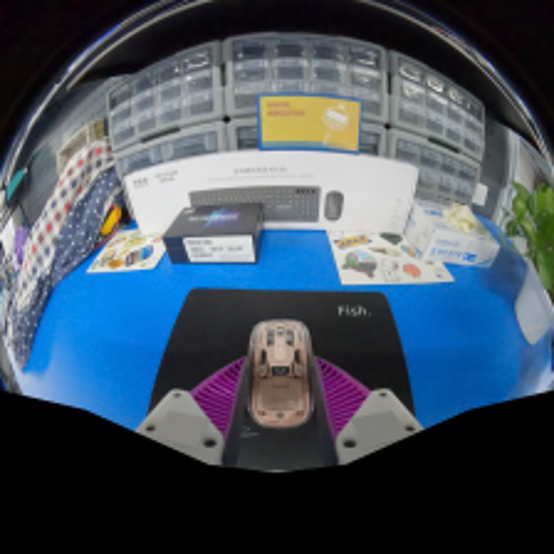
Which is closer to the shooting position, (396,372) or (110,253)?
(396,372)

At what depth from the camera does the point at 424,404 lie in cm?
15.1

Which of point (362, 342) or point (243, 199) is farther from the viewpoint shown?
point (243, 199)

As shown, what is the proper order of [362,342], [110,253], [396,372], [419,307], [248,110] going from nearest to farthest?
[396,372], [362,342], [419,307], [248,110], [110,253]

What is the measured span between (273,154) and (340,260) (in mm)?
190

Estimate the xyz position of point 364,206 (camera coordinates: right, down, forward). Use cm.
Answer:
(14.9, -11.9, 33.7)

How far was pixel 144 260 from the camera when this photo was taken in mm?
336

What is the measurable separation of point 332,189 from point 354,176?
43mm

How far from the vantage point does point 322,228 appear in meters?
0.373

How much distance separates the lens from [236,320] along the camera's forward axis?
0.244 meters

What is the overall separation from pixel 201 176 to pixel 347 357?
0.336 m

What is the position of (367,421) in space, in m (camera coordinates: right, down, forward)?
(0.039, 0.063, 0.071)

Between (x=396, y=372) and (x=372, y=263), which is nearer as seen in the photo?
(x=396, y=372)

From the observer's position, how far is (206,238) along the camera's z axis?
288 mm

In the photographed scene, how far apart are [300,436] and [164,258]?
0.336 meters

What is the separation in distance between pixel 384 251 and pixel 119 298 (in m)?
0.441

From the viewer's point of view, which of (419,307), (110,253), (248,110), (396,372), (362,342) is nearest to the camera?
(396,372)

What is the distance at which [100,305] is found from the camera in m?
0.262

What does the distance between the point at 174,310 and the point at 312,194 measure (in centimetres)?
27.1

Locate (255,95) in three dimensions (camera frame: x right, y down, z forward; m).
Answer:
(-0.037, -0.309, 0.268)

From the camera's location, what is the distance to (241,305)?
0.851 feet

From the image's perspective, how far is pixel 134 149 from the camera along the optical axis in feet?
1.065

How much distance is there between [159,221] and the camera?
0.375 meters
